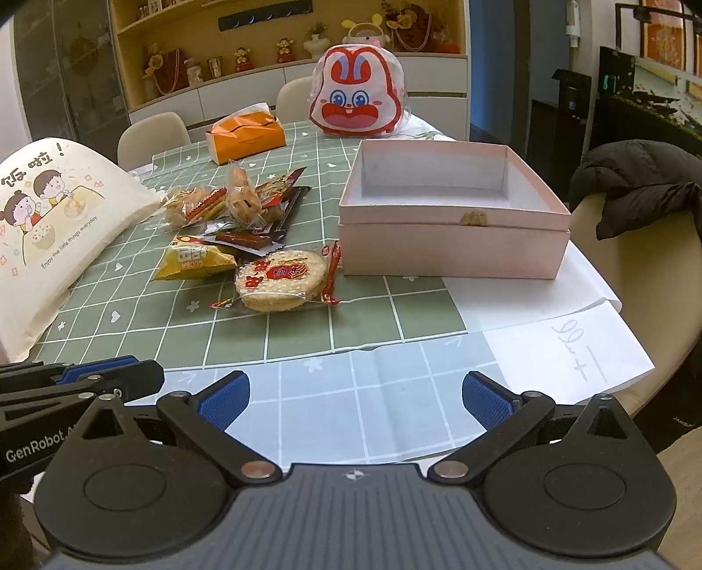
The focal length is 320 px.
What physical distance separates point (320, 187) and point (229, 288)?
223 mm

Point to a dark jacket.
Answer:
(636,184)

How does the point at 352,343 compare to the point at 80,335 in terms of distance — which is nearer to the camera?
the point at 352,343

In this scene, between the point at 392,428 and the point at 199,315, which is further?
the point at 199,315

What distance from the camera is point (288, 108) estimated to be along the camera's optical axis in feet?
3.890

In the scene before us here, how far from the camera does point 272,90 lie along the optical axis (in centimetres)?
124.8

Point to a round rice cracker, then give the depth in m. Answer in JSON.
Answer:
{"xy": [281, 286], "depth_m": 0.252}

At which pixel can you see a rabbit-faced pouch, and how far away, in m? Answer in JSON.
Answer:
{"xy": [358, 99], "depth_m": 0.589}

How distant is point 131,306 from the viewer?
288 millimetres

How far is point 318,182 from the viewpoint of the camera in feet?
1.527

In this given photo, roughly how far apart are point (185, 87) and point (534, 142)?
2.292 m

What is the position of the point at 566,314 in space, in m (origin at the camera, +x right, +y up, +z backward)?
(0.179, -0.015, -0.236)

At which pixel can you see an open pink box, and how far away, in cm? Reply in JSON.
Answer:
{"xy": [452, 219], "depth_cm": 24.8}

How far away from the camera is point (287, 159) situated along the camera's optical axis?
0.569 m

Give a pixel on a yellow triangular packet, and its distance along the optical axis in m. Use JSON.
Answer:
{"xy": [195, 262], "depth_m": 0.274}

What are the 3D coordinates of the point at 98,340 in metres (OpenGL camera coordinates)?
(-0.260, -0.045, -0.255)

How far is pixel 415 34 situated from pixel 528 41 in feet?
5.587

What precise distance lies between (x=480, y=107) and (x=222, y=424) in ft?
12.017

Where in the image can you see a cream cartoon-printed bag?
(57, 228)

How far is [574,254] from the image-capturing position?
293mm

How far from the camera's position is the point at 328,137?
66.4 centimetres

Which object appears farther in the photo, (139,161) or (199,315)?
(139,161)

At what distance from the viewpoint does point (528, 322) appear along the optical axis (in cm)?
23.6
